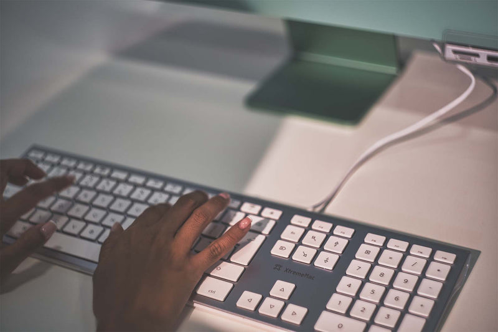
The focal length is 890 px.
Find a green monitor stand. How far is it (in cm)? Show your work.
Pixel: (329, 73)
Edges: (247, 98), (396, 54)
Size in pixels = sqrt((396 - 247)^2 + (98 - 54)^2) = 155 px
Actual size ≈ 17.0 cm
Depth = focal length * actual size / size in pixels = 890 * 17.0 / 155 = 97.6 cm
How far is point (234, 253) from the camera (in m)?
0.749
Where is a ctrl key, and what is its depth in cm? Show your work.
Pixel: (215, 288)
Edges: (197, 288), (231, 289)
Size in pixels = sqrt((231 - 197)^2 + (289 - 288)^2) = 34 px
Actual size ≈ 2.8 cm
Depth = focal length * actual size / size in pixels = 890 * 2.8 / 34 = 73.3 cm
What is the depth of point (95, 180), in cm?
84.8
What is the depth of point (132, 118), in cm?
97.0
